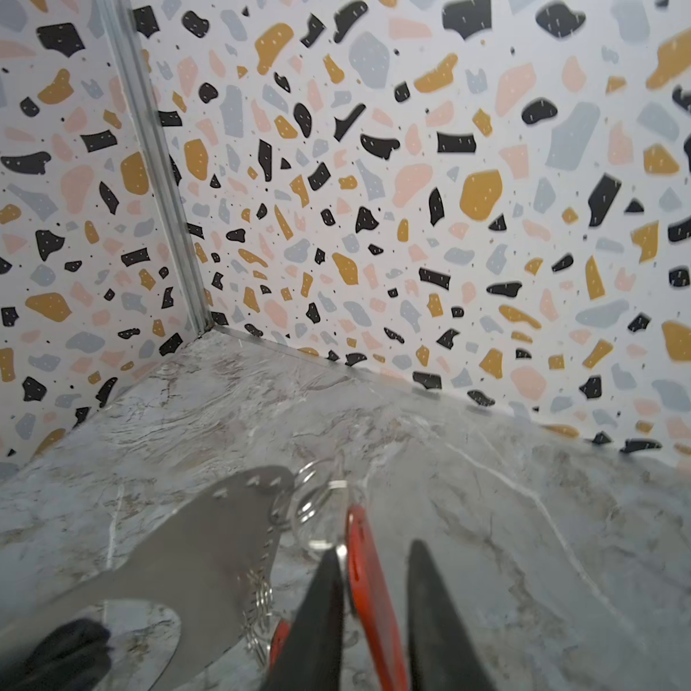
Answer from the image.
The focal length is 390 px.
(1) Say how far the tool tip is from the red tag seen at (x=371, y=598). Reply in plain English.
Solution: The red tag seen at (x=371, y=598) lies roughly 13 millimeters from the fingertips.
